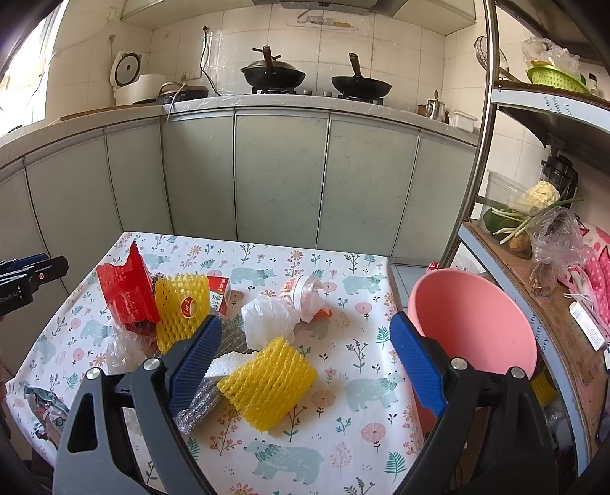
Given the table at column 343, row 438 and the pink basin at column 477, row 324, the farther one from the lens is the pink basin.
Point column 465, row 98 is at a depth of 35.2 inches.
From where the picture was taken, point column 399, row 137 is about 33.7 inches away.
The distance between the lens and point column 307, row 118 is 33.1 inches.
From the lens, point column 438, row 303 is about 13.4 inches away.
